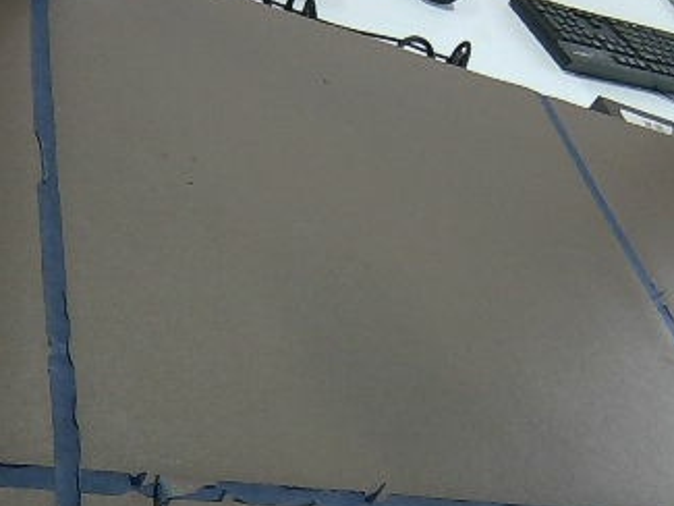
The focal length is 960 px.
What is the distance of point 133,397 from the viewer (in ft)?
1.235

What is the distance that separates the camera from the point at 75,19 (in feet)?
1.820

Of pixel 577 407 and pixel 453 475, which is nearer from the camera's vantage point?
pixel 453 475

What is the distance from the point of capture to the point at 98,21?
564mm

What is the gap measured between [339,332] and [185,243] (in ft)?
0.279

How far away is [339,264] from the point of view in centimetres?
50.5

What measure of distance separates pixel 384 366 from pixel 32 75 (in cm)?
23.3

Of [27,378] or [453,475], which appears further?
[453,475]

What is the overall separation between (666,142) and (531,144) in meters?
0.187

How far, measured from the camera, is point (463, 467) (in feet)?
1.431

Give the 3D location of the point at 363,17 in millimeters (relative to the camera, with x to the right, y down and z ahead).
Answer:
(26, -236, 1001)

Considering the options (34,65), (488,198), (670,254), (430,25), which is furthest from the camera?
(430,25)

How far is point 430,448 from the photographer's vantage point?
17.12 inches

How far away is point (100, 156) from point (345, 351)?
6.06 inches

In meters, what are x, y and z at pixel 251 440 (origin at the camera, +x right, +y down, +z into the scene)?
(-0.035, 0.077, 0.389)

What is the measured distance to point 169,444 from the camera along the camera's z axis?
36.8 centimetres

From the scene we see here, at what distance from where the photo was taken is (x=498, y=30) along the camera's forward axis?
3.765ft

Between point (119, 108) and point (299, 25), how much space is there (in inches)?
8.07

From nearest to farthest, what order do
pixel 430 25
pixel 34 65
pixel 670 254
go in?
pixel 34 65 → pixel 670 254 → pixel 430 25

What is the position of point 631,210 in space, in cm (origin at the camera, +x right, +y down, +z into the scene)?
(21.3, -3.0, 71.6)

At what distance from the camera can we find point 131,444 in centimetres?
36.0

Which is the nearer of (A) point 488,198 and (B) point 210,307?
(B) point 210,307
